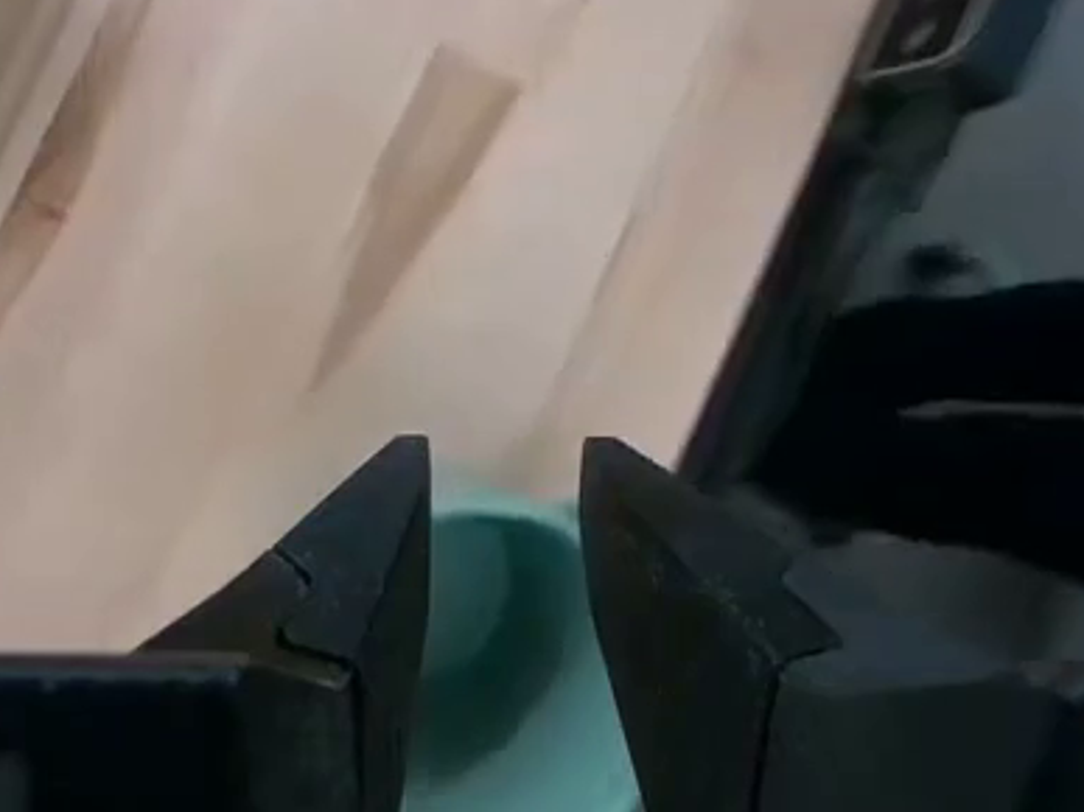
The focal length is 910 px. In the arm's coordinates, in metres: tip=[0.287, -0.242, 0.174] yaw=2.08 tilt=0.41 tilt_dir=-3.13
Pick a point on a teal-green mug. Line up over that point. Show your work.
Teal-green mug: pixel (488, 715)
Where the gripper would land: (352, 388)
Gap right in the picture ≈ 0.040 m
Gap up in the picture ≈ -0.100 m
Picture right, in the arm's axes = (cos(yaw), sin(yaw)) = (cos(2.08), sin(2.08)) = (-0.487, 0.873)
Picture up, in the arm's axes = (-sin(yaw), cos(yaw)) = (-0.873, -0.487)
Move = gap right × picture right + gap up × picture up = 0.040 × (-0.487, 0.873) + (-0.100) × (-0.873, -0.487) = (0.068, 0.084) m
Goal = tip + move = (0.287, -0.242) + (0.068, 0.084) = (0.355, -0.158) m
Distance to move = √(0.068² + 0.084²) = 0.108 m
Already lined up (within 0.02 m)? 0.108 ≥ 0.02, so no
